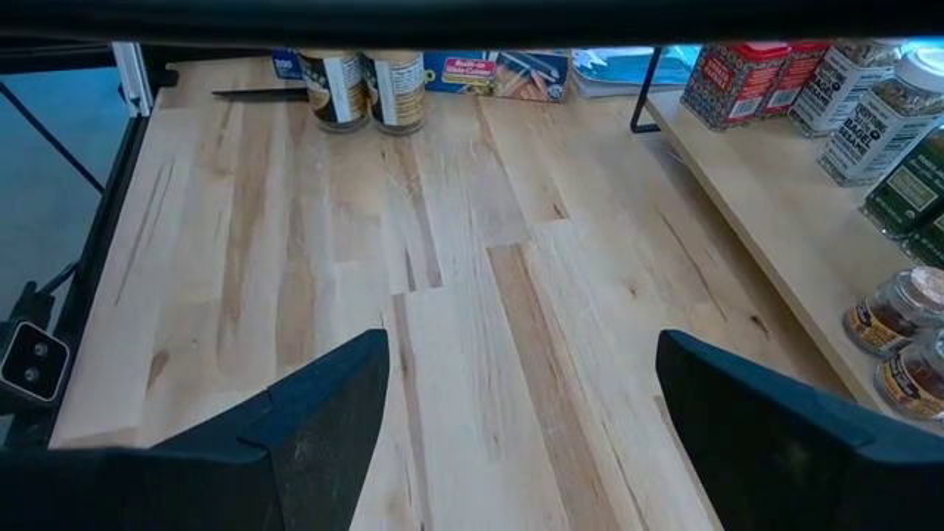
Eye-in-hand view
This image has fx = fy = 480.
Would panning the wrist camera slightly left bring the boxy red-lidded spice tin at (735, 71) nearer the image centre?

no

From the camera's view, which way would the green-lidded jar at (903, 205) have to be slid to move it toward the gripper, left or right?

left

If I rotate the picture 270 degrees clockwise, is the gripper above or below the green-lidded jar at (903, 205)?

below

